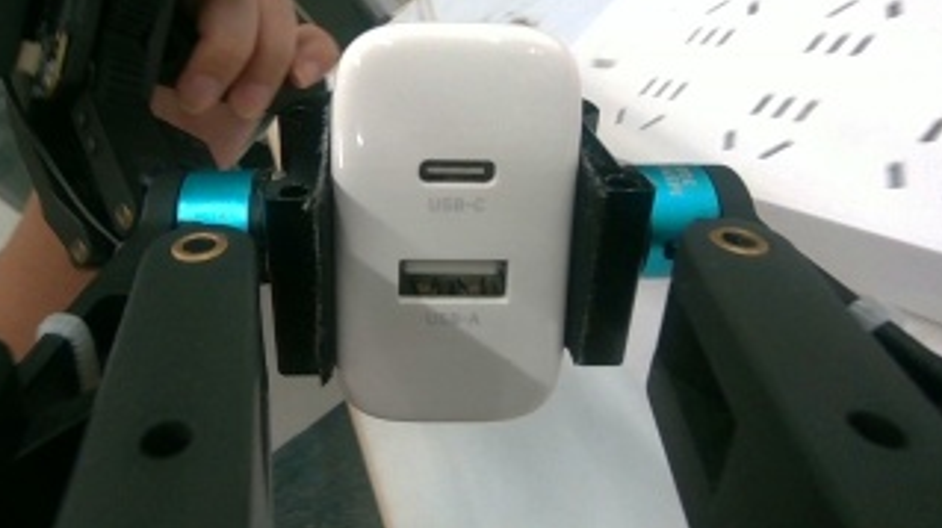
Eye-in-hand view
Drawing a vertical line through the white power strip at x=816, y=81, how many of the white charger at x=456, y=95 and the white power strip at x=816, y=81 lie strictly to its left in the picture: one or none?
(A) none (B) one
(B)
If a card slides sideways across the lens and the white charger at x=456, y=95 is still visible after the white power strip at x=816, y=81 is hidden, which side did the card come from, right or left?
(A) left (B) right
(B)
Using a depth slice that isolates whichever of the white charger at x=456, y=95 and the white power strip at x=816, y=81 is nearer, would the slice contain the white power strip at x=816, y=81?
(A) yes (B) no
(B)
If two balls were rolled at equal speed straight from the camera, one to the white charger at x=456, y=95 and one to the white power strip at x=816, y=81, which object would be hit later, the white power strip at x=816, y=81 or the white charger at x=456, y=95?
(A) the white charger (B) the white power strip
(B)
